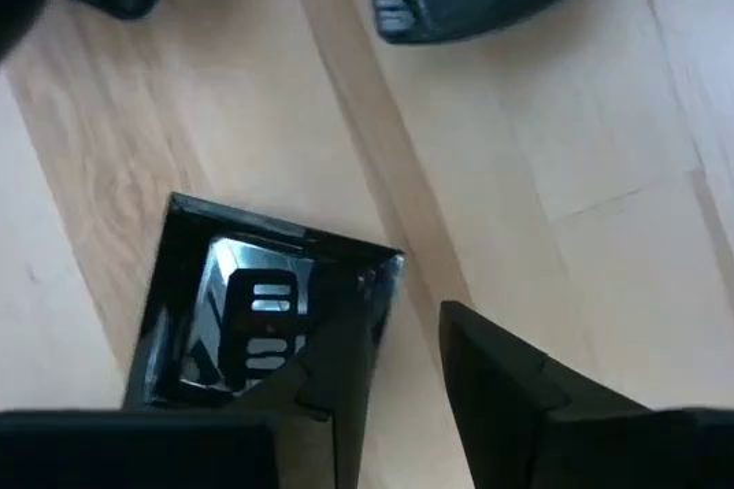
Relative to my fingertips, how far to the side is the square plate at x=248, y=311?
Left by 43 mm
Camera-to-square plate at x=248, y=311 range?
Roughly 123 mm
